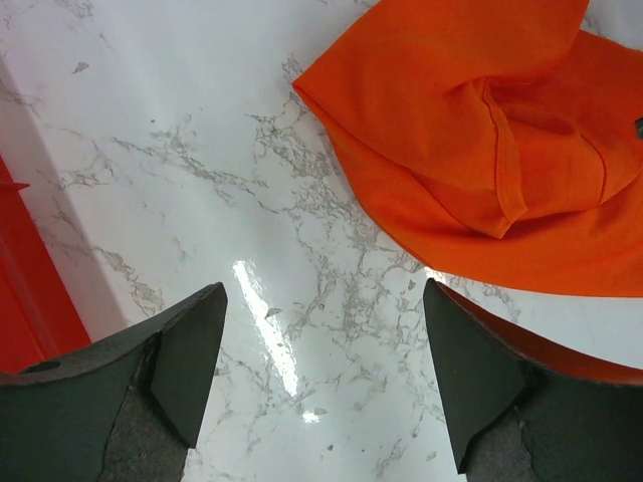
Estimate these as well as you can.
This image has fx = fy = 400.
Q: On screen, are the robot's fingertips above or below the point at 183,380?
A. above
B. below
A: A
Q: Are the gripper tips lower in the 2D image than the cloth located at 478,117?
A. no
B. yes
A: B
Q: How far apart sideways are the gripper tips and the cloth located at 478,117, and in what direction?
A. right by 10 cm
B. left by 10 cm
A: A
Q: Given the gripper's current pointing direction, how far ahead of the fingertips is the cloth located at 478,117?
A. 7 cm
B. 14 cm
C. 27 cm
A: B
